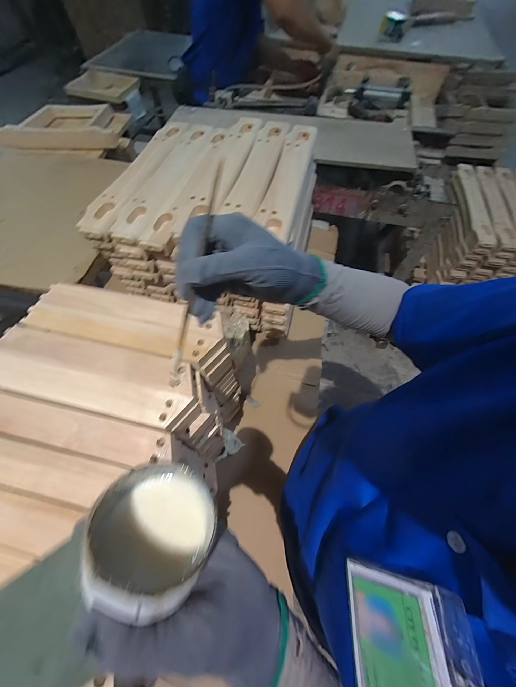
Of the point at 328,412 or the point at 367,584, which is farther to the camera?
the point at 328,412

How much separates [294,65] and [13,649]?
6.588 feet

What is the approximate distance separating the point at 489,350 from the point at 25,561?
0.46 m

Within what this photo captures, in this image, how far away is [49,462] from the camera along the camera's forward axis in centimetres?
29.0

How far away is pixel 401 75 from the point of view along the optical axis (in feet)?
4.67

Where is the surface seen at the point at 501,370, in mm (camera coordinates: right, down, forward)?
(186, 20, 198)

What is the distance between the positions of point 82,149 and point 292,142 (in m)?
1.12

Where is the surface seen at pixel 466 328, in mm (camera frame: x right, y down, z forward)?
(197, -14, 245)

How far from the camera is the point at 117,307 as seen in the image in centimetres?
39.5

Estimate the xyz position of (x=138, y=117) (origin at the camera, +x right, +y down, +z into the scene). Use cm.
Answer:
(-94.7, -179.1, 205.7)

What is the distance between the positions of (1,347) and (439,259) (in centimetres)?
147.0

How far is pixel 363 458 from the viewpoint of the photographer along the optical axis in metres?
0.26

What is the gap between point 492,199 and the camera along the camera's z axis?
110.7 centimetres

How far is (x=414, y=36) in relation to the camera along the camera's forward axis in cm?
157.5

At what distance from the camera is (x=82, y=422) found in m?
0.31

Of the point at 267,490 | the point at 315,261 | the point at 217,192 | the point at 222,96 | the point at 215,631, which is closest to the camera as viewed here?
the point at 215,631

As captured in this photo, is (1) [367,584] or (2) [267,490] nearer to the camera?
(1) [367,584]

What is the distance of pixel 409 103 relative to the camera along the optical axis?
1367mm

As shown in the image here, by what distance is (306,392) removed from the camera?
2.214 ft

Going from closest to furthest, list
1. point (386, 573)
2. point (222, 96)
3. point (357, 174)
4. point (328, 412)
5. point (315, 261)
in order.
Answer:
point (386, 573), point (315, 261), point (328, 412), point (357, 174), point (222, 96)

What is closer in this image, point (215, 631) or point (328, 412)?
point (215, 631)

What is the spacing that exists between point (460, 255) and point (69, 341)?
1.36 metres

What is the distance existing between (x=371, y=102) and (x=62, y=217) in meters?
1.54
